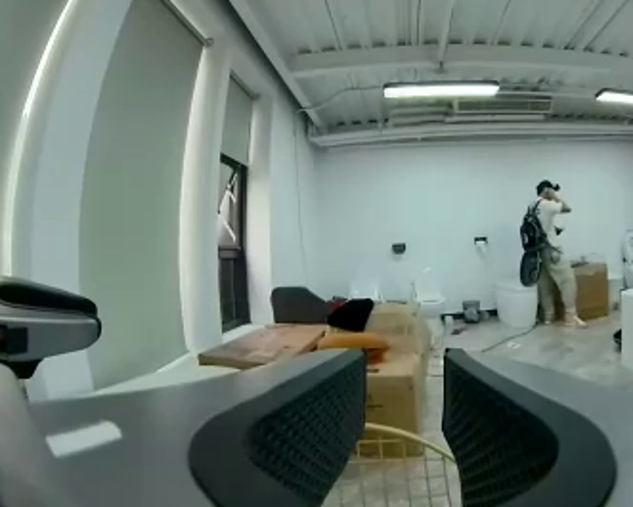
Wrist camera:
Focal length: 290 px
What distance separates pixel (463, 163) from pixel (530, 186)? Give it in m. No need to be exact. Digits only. 1.0
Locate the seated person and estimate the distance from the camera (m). Seated person not visible
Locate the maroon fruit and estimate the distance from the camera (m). Maroon fruit not visible
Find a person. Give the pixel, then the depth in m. (553, 247), 2.4 meters
